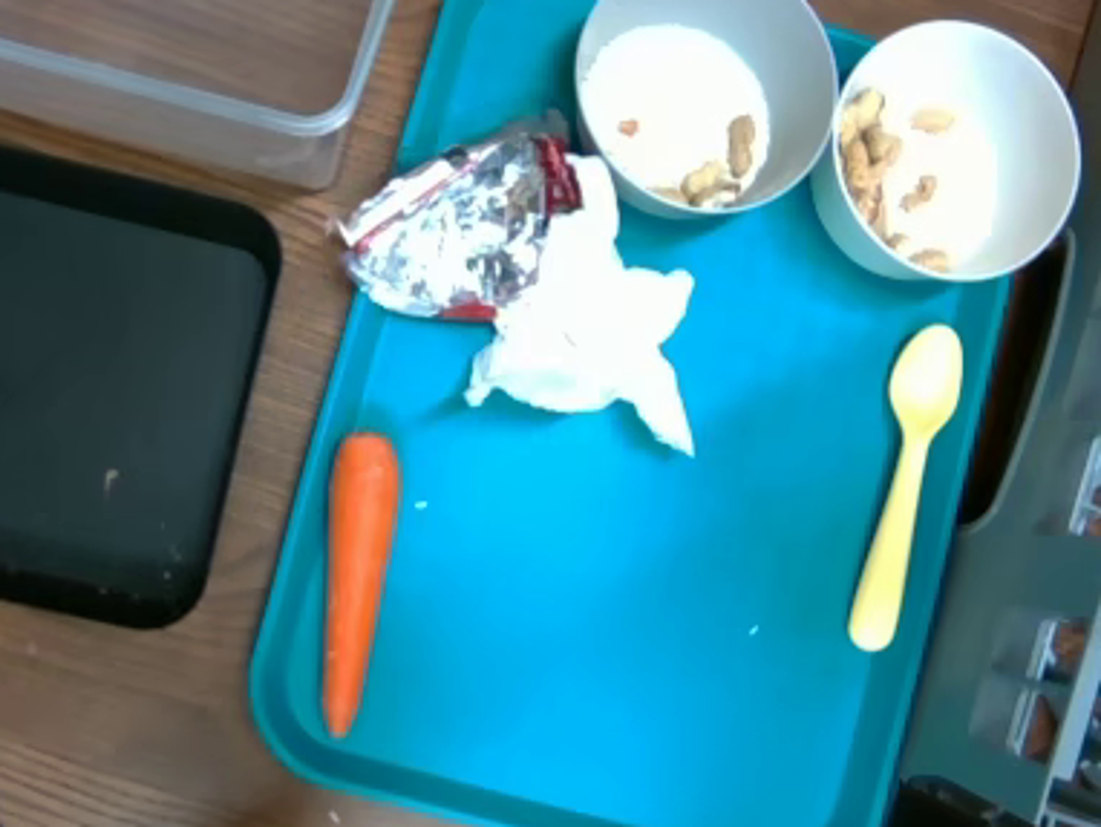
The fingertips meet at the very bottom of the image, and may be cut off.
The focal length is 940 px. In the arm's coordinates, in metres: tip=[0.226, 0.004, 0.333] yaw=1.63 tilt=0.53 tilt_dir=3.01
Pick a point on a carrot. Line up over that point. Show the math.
Carrot: at (364, 479)
Going straight down, the gripper lands at: (354, 599)
Error right in the image ≈ 0.003 m
Error up in the image ≈ 0.053 m
Image right, in the arm's axes = (cos(yaw), sin(yaw)) = (cos(1.63), sin(1.63)) = (-0.059, 0.998)
Image up, in the arm's axes = (-sin(yaw), cos(yaw)) = (-0.998, -0.059)
Move = error right × image right + error up × image up = 0.003 × (-0.059, 0.998) + 0.053 × (-0.998, -0.059) = (-0.053, 0.000) m
Goal = tip + move = (0.226, 0.004) + (-0.053, 0.000) = (0.173, 0.004) m
Length of the move = √((-0.053)² + 0.000²) = 0.053 m
Lined up to begin with (within 0.02 m)? 0.053 ≥ 0.02, so no
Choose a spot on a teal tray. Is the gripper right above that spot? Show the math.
Teal tray: at (632, 710)
Going straight down, the gripper lands at: (354, 599)
Error right in the image ≈ 0.131 m
Error up in the image ≈ -0.052 m
Image right, in the arm's axes = (cos(yaw), sin(yaw)) = (cos(1.63), sin(1.63)) = (-0.059, 0.998)
Image up, in the arm's axes = (-sin(yaw), cos(yaw)) = (-0.998, -0.059)
Move = error right × image right + error up × image up = 0.131 × (-0.059, 0.998) + (-0.052) × (-0.998, -0.059) = (0.044, 0.134) m
Goal = tip + move = (0.226, 0.004) + (0.044, 0.134) = (0.270, 0.138) m
Length of the move = √(0.044² + 0.134²) = 0.141 m
Lined up (within 0.02 m)? 0.141 ≥ 0.02, so no
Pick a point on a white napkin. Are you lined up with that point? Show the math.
White napkin: at (569, 361)
Going straight down, the gripper lands at: (354, 599)
Error right in the image ≈ 0.091 m
Error up in the image ≈ 0.106 m
Image right, in the arm's axes = (cos(yaw), sin(yaw)) = (cos(1.63), sin(1.63)) = (-0.059, 0.998)
Image up, in the arm's axes = (-sin(yaw), cos(yaw)) = (-0.998, -0.059)
Move = error right × image right + error up × image up = 0.091 × (-0.059, 0.998) + 0.106 × (-0.998, -0.059) = (-0.111, 0.085) m
Goal = tip + move = (0.226, 0.004) + (-0.111, 0.085) = (0.115, 0.089) m
Length of the move = √((-0.111)² + 0.085²) = 0.140 m
Lined up (within 0.02 m)? 0.140 ≥ 0.02, so no
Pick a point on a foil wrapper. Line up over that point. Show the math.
Foil wrapper: at (448, 234)
Going straight down, the gripper lands at: (354, 599)
Error right in the image ≈ 0.038 m
Error up in the image ≈ 0.161 m
Image right, in the arm's axes = (cos(yaw), sin(yaw)) = (cos(1.63), sin(1.63)) = (-0.059, 0.998)
Image up, in the arm's axes = (-sin(yaw), cos(yaw)) = (-0.998, -0.059)
Move = error right × image right + error up × image up = 0.038 × (-0.059, 0.998) + 0.161 × (-0.998, -0.059) = (-0.163, 0.028) m
Goal = tip + move = (0.226, 0.004) + (-0.163, 0.028) = (0.063, 0.032) m
Length of the move = √((-0.163)² + 0.028²) = 0.165 m
Lined up to begin with (within 0.02 m)? 0.165 ≥ 0.02, so no
